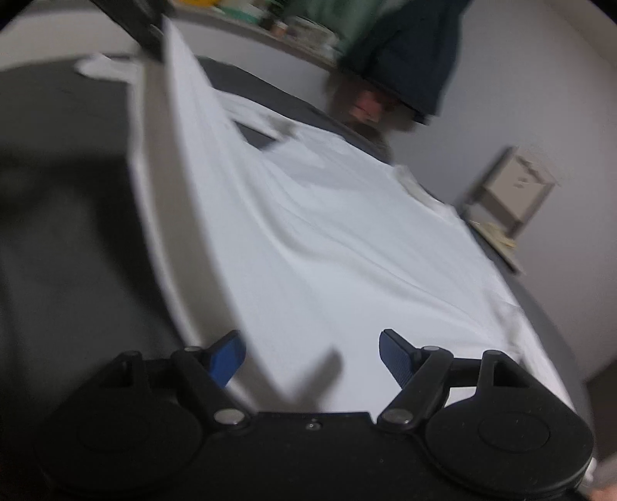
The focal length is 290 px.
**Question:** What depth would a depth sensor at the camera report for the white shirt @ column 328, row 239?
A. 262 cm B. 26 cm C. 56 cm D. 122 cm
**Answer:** B.

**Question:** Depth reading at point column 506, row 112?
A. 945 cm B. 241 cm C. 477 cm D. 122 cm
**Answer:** D.

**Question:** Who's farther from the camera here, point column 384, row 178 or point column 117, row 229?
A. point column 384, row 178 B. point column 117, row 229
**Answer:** A.

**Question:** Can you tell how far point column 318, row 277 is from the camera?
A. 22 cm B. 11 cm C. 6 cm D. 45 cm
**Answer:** A.

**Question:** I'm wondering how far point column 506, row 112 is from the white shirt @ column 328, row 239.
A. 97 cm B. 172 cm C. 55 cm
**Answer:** B.

